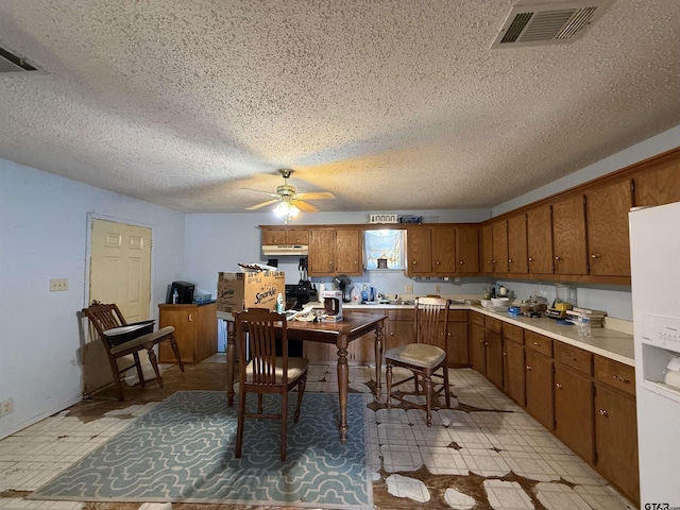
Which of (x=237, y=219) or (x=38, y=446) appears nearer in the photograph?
(x=38, y=446)

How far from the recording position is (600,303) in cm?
247

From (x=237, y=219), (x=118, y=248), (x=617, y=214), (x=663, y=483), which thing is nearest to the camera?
(x=663, y=483)

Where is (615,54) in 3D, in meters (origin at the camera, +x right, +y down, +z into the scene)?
(1.28, -0.93, 1.22)

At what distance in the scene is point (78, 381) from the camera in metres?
2.87

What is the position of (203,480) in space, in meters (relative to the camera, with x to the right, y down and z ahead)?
(-0.92, 1.52, 1.78)

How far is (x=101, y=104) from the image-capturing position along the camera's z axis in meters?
1.55

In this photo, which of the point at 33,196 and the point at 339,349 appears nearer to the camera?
the point at 339,349

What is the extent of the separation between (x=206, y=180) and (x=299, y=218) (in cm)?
190

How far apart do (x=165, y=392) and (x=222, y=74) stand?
3.38 metres

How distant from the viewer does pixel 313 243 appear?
430 cm

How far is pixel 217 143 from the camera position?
2031 mm

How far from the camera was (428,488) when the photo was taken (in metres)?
1.72

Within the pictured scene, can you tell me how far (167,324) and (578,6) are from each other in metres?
5.03

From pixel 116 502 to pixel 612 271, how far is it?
3.71 meters

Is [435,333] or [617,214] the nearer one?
[617,214]

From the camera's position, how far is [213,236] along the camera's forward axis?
15.5ft

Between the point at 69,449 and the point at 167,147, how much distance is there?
8.31 feet

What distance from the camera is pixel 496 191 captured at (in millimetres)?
3434

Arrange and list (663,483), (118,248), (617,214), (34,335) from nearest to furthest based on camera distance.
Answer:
1. (663,483)
2. (617,214)
3. (34,335)
4. (118,248)

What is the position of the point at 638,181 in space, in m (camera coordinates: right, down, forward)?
(2.01, -0.50, 1.77)

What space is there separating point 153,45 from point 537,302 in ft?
13.1

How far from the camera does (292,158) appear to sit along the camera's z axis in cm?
233
